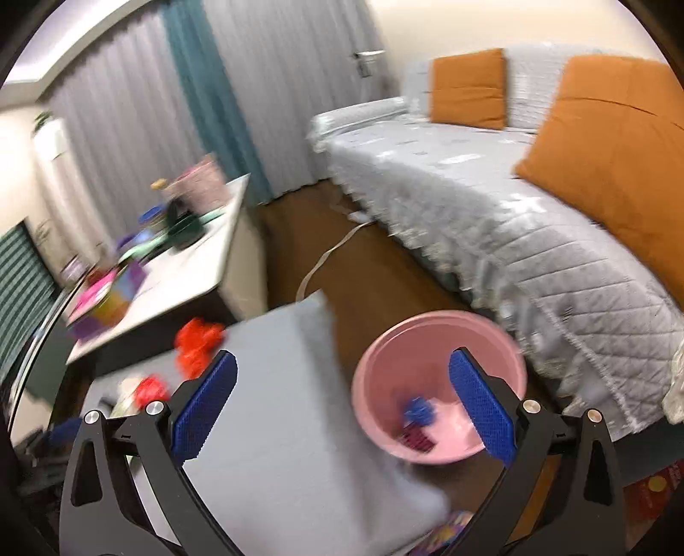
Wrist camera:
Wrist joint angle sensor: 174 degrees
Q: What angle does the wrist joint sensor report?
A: The wrist joint sensor reports 174 degrees.
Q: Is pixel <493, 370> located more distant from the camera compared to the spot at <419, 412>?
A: nope
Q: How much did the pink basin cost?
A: The photo can't tell us that.
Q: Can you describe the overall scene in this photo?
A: This is an indoor living space with a sofa under a quilted, pale grey cover, a brown floor and long curtains. A round pink tub sits on the floor beside a surface draped in grey, and a white-topped surface nearby is cluttered with assorted items. Two black gripper fingers with blue pads reach in from the bottom.
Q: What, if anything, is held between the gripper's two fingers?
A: The gripper isn't holding anything.
